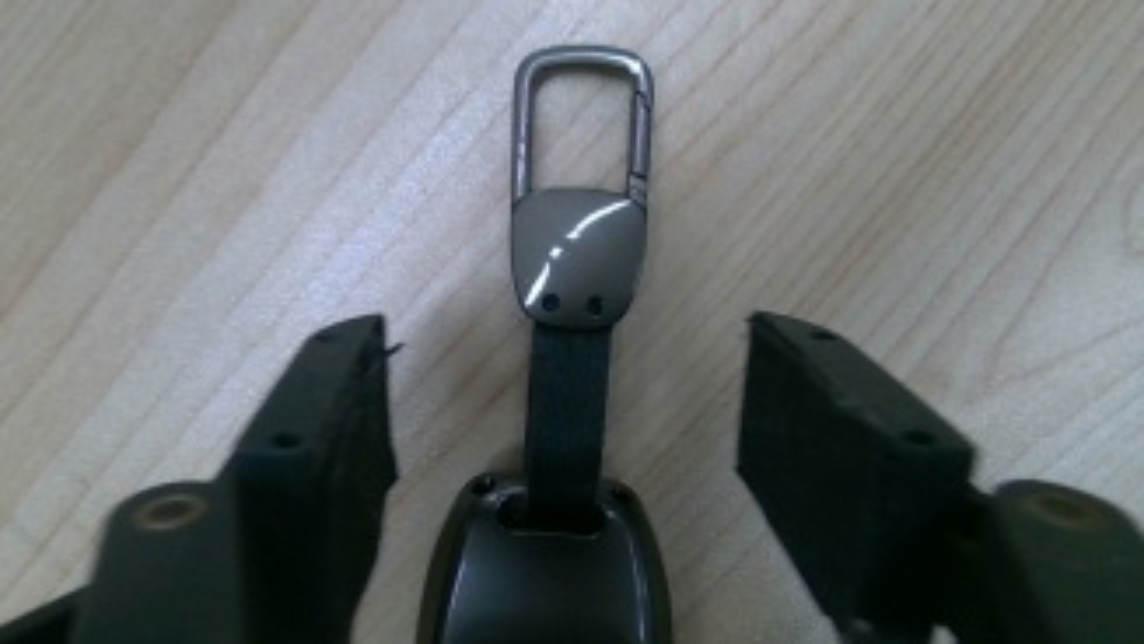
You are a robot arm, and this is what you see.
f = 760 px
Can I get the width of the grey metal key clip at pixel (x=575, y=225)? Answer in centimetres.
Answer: 2.1 centimeters
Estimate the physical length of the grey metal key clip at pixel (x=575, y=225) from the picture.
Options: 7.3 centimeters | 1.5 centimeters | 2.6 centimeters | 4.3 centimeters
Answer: 4.3 centimeters
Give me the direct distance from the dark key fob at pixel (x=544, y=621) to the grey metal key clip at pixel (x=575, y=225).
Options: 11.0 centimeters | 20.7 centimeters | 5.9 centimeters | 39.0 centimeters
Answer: 5.9 centimeters
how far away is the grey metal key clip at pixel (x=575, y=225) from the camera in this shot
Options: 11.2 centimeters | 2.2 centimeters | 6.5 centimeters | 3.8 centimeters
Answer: 11.2 centimeters
